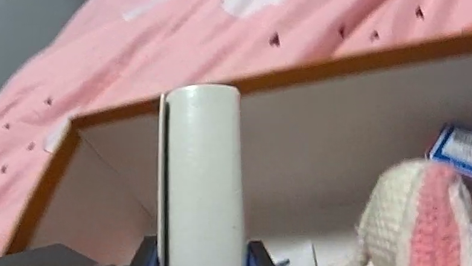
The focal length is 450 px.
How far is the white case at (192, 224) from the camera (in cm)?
14.0
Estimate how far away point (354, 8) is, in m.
0.431
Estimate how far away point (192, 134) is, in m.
0.146
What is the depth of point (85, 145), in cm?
31.2
